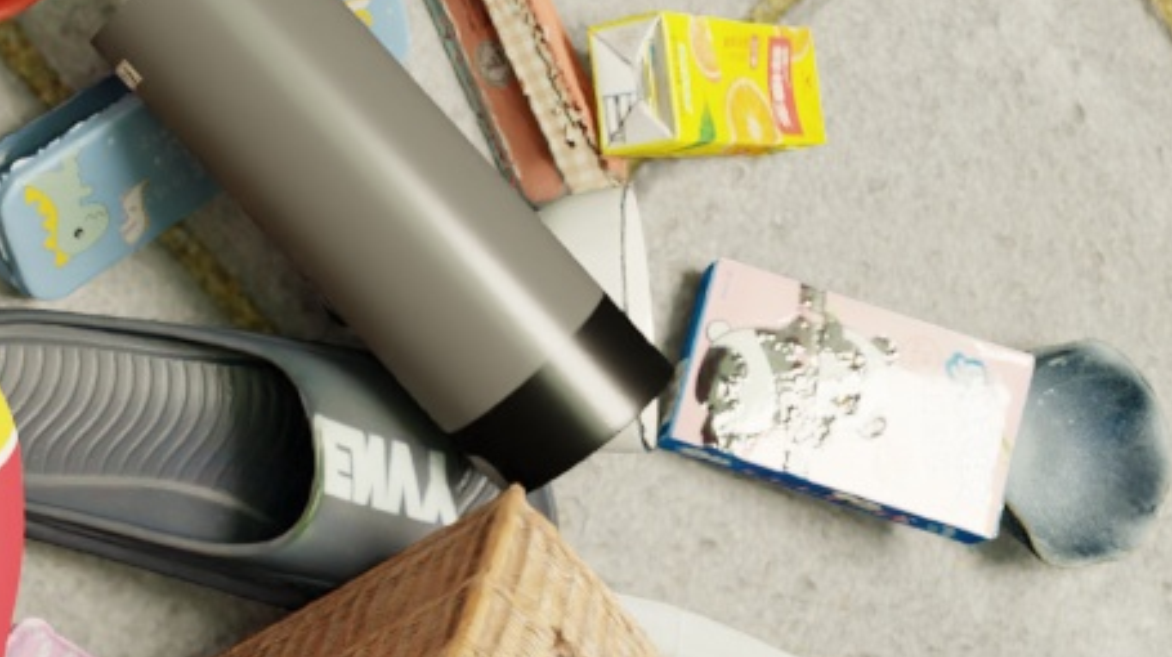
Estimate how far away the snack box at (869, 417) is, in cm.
106.3
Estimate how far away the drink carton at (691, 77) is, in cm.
104.5
